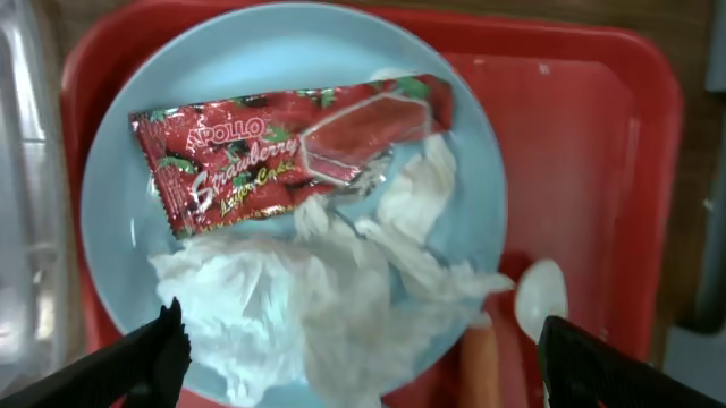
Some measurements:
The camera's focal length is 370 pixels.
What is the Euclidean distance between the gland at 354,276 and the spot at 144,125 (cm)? I don't see the gland anywhere in the frame.
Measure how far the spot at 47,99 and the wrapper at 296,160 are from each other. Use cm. 10.4 cm
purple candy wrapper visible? no
